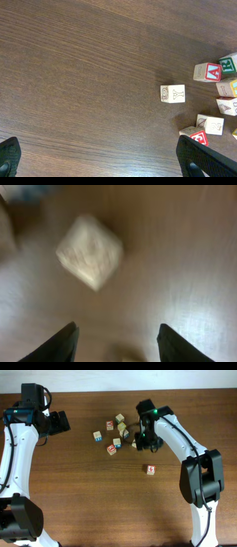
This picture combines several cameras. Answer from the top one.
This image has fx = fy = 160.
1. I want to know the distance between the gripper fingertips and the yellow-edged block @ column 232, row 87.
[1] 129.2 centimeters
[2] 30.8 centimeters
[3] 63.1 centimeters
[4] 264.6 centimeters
[2] 30.8 centimeters
